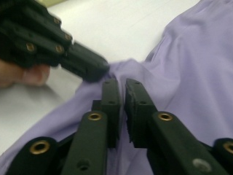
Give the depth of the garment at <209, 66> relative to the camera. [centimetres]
19.5 cm.
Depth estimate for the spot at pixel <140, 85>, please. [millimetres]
98 mm.
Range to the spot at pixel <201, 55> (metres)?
0.205 m.
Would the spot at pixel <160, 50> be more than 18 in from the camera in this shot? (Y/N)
N.
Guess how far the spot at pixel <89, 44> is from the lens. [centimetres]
25.4 cm.
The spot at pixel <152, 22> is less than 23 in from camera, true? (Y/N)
Y.
